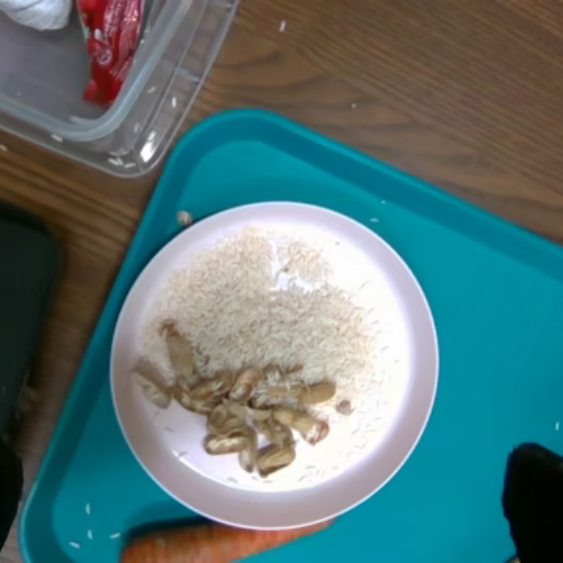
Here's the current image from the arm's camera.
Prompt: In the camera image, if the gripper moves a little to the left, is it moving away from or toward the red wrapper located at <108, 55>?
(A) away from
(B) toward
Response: (B)

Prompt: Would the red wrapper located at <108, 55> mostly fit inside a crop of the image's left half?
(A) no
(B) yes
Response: (B)

